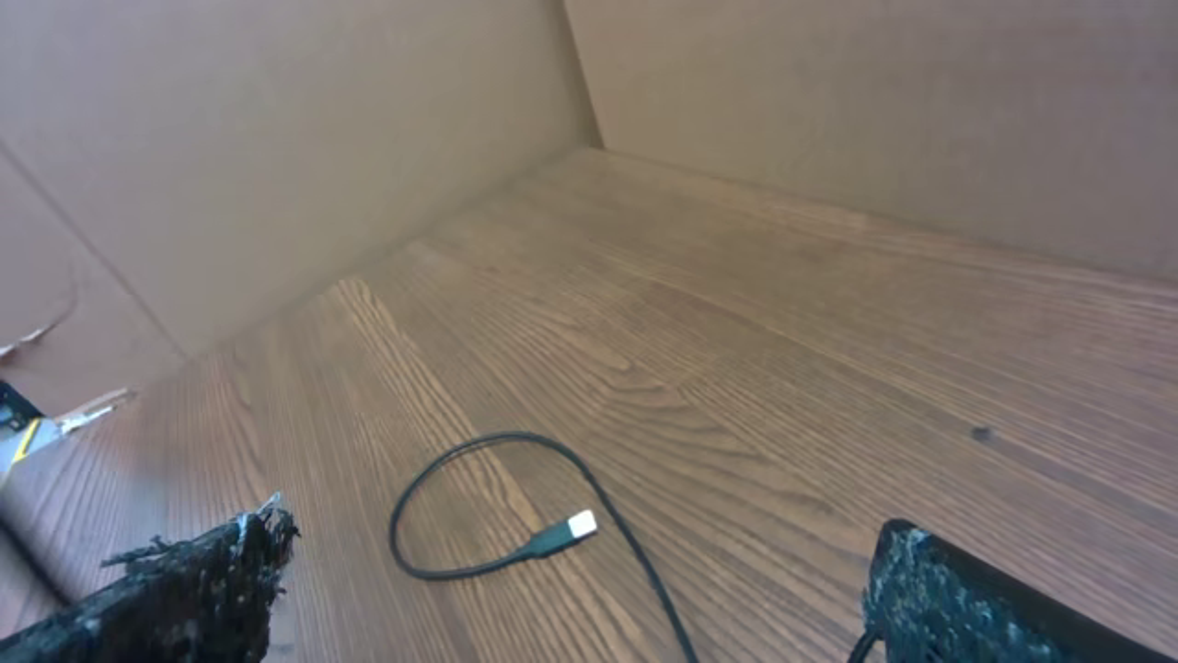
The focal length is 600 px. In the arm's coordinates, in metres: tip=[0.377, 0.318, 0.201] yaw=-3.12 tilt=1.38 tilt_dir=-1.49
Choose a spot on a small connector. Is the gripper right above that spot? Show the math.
Small connector: at (571, 531)
Spot straight below the gripper: below the picture
Offset right in the picture ~ -0.071 m
Offset up in the picture ~ 0.157 m
Picture right, in the arm's axes = (cos(yaw), sin(yaw)) = (cos(-3.12), sin(-3.12)) = (-1.000, -0.022)
Picture up, in the arm's axes = (-sin(yaw), cos(yaw)) = (0.022, -1.000)
Move = offset right * picture right + offset up * picture up = -0.071 * (-1.000, -0.022) + 0.157 * (0.022, -1.000) = (0.074, -0.155) m
New position = tip + move = (0.377, 0.318) + (0.074, -0.155) = (0.451, 0.163) m
Distance to move = sqrt(0.074**2 + (-0.155)**2) = 0.172 m
Lined up (within 0.02 m)? 0.172 >= 0.02, so no
